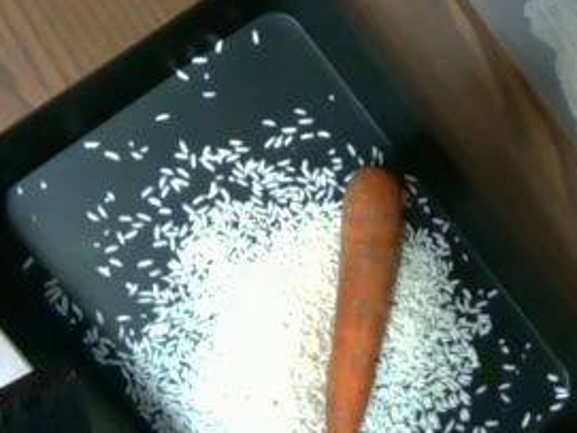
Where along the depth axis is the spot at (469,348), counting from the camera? Close to 338 mm.
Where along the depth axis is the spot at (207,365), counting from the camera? Close to 330 mm.
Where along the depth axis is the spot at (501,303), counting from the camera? Close to 340 mm.
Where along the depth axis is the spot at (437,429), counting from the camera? Close to 336 mm.
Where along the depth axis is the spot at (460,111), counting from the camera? Close to 344 mm.
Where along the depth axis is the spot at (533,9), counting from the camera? Close to 288 mm.
